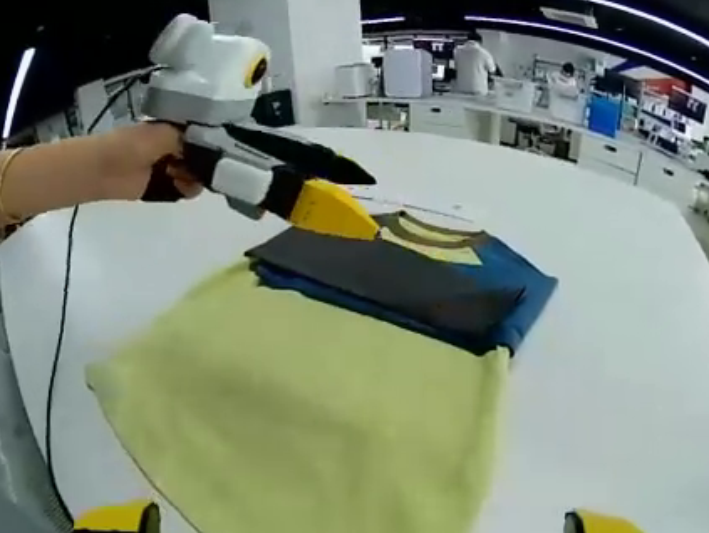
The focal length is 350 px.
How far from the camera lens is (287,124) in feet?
8.794

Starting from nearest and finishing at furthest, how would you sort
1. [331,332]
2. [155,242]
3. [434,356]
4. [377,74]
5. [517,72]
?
[434,356] < [331,332] < [155,242] < [377,74] < [517,72]

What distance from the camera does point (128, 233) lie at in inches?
23.72

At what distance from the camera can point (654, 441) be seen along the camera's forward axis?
6.88 inches

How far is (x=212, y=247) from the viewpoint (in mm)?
483

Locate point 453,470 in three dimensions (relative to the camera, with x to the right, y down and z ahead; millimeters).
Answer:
(62, 123, 185)

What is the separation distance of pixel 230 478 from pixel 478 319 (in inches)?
9.32

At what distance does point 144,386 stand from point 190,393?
0.174 feet

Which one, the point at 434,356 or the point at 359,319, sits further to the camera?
the point at 359,319

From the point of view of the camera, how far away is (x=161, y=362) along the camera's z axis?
286mm

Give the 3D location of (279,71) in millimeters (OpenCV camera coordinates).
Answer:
(-609, -1675, 2603)

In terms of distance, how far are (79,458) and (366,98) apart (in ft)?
8.855

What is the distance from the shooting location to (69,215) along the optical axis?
2.978 feet

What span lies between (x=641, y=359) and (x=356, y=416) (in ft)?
0.905

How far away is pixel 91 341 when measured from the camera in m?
0.328

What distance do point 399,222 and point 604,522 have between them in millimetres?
437

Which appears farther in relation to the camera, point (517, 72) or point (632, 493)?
point (517, 72)

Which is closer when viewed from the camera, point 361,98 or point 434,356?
point 434,356

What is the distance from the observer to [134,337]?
322mm

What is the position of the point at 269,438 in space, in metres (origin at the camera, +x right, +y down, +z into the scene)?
(-0.060, 0.116, 0.216)

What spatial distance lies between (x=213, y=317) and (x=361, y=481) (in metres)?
0.226

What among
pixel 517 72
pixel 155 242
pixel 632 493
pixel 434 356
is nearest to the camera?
pixel 632 493

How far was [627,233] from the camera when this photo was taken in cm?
48.0
